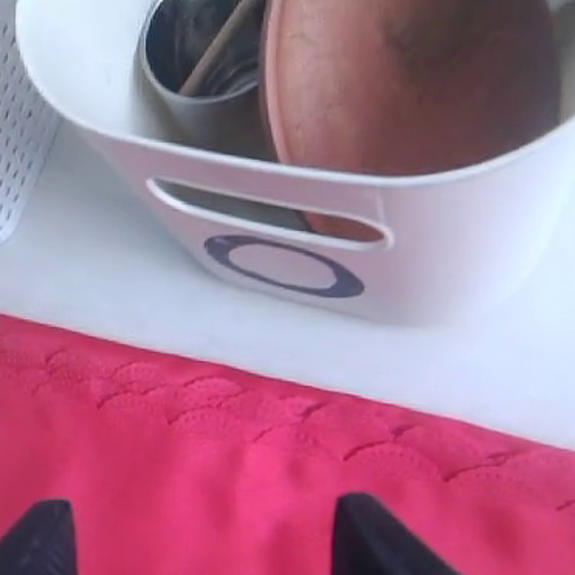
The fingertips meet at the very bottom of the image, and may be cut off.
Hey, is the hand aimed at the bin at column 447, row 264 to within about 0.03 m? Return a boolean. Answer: false
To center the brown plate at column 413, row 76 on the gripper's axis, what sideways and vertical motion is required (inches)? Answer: right 3.1 in, then up 2.6 in
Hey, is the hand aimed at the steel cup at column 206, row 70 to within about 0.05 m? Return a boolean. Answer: false
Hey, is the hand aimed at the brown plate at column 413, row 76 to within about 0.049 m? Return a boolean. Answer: false
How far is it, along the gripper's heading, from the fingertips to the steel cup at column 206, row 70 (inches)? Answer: 8.2 in
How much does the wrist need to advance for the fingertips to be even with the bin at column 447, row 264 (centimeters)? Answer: 12.7 cm
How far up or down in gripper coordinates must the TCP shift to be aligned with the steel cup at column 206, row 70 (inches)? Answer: up 2.7 in
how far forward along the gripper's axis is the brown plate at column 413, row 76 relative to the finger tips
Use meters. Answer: 0.191 m
